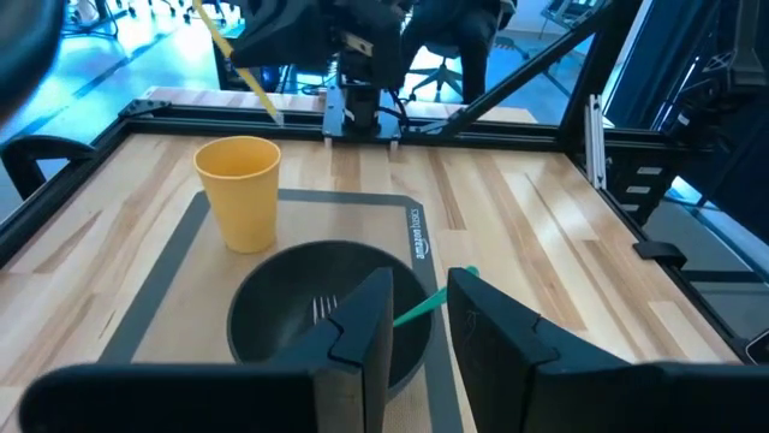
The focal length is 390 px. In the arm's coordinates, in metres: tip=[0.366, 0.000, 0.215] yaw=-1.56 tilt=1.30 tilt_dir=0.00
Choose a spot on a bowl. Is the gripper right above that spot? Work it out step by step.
Bowl: at (288, 315)
Where the gripper would land: below the picture
Gap right in the picture ≈ -0.092 m
Gap up in the picture ≈ 0.152 m
Picture right, in the arm's axes = (cos(yaw), sin(yaw)) = (cos(-1.56), sin(-1.56)) = (0.011, -1.000)
Picture up, in the arm's axes = (-sin(yaw), cos(yaw)) = (1.000, 0.011)
Move = gap right * picture right + gap up * picture up = -0.092 * (0.011, -1.000) + 0.152 * (1.000, 0.011) = (0.151, 0.094) m
Goal = tip + move = (0.366, 0.000) + (0.151, 0.094) = (0.517, 0.094) m
Length of the move = sqrt(0.151^2 + 0.094^2) = 0.178 m
Lined up (within 0.02 m)? 0.178 >= 0.02, so no
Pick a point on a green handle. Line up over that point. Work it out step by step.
Green handle: at (419, 309)
Where the gripper would land: below the picture
Gap right in the picture ≈ 0.019 m
Gap up in the picture ≈ 0.125 m
Picture right, in the arm's axes = (cos(yaw), sin(yaw)) = (cos(-1.56), sin(-1.56)) = (0.011, -1.000)
Picture up, in the arm's axes = (-sin(yaw), cos(yaw)) = (1.000, 0.011)
Move = gap right * picture right + gap up * picture up = 0.019 * (0.011, -1.000) + 0.125 * (1.000, 0.011) = (0.125, -0.018) m
Goal = tip + move = (0.366, 0.000) + (0.125, -0.018) = (0.491, -0.018) m
Length of the move = sqrt(0.125^2 + (-0.018)^2) = 0.126 m
Lined up already (within 0.02 m)? 0.126 >= 0.02, so no
